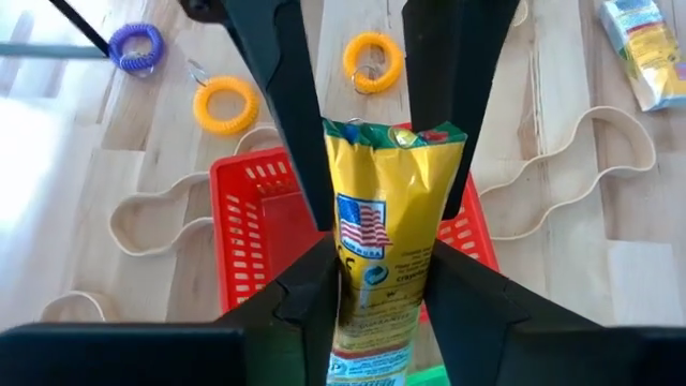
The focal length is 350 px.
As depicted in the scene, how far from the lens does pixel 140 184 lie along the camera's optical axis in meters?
0.272

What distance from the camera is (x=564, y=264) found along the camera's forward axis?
0.787 feet

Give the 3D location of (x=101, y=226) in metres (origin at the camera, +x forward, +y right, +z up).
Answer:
(0.265, -0.188, -0.024)

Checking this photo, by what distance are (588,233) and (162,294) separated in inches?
12.16

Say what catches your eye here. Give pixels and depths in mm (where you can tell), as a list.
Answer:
- shiny yellow snack-style packet (391,247): 81 mm
- purple coiled ring (136,47)

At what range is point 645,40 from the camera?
0.259 metres

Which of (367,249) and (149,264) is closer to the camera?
(367,249)

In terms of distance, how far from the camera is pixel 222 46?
302 millimetres

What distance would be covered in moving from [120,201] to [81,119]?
0.298ft

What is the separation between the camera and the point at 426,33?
0.096 metres

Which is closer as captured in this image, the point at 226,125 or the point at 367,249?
the point at 367,249

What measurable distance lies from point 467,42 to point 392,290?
62mm

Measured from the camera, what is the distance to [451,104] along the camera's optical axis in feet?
0.270

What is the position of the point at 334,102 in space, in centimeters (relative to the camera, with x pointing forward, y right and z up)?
(28.3, -0.9, 7.6)

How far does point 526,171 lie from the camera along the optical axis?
0.850 ft

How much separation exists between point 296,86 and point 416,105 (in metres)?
0.041

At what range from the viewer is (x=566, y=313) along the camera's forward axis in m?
0.062

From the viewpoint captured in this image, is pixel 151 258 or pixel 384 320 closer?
pixel 384 320
